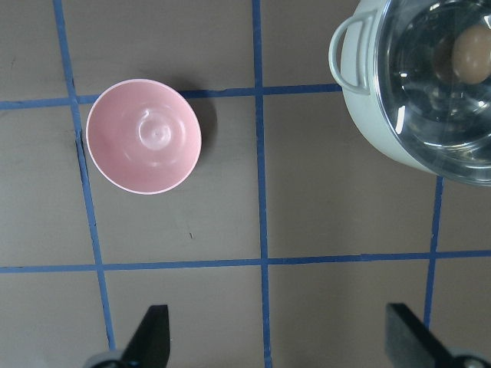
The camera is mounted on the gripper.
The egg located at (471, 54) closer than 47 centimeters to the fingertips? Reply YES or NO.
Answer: YES
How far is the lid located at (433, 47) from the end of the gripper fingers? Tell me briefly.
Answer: approx 35.7 centimeters
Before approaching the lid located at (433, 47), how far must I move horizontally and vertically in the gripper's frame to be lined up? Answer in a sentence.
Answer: Move the gripper 18.9 centimeters right and 18.2 centimeters up.
